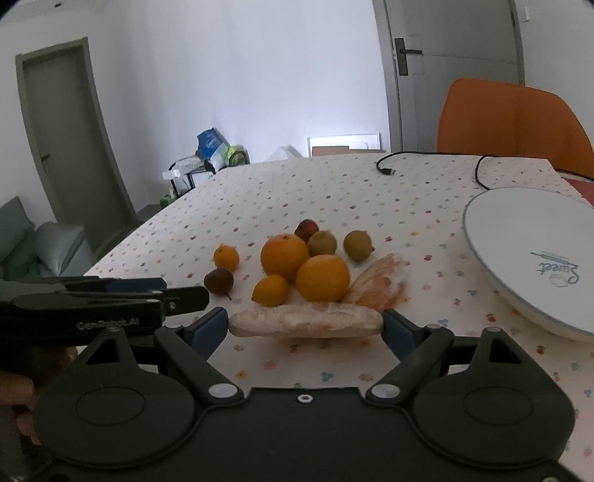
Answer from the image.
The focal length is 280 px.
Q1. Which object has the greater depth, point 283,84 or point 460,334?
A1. point 283,84

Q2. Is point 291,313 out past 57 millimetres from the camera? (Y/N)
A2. Y

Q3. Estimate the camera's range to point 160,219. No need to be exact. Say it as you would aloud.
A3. four hundred nine millimetres

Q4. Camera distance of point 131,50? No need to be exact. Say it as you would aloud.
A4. one thousand five hundred fifty-nine millimetres

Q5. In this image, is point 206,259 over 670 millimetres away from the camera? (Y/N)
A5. N

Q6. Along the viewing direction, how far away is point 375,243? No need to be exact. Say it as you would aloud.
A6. two hundred fifty-seven millimetres

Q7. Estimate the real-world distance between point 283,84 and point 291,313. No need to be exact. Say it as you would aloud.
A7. one thousand seven hundred fifty-eight millimetres

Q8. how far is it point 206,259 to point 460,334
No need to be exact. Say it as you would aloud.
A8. two hundred forty-seven millimetres

